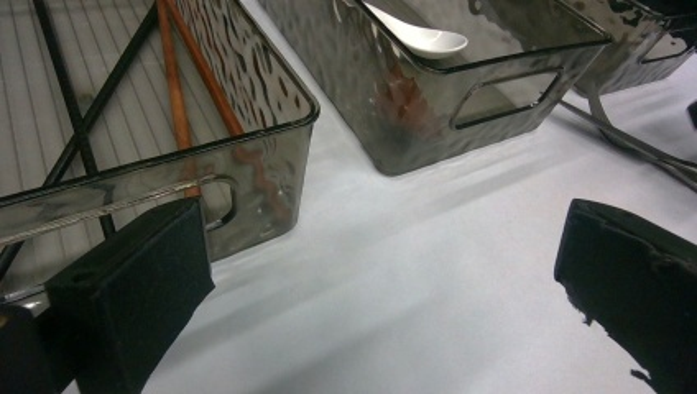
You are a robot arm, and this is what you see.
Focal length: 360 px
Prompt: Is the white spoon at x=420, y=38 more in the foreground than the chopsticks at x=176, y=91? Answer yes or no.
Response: no

